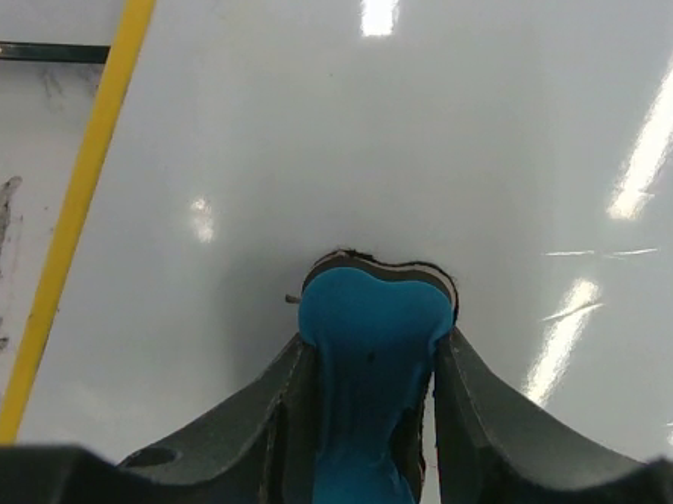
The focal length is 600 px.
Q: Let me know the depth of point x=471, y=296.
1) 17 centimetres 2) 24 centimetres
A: 1
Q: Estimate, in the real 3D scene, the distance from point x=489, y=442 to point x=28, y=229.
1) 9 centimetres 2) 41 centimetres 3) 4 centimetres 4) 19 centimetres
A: 4
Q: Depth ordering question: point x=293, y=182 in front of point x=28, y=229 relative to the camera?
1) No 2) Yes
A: 2
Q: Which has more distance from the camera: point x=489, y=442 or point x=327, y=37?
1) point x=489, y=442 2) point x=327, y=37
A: 2
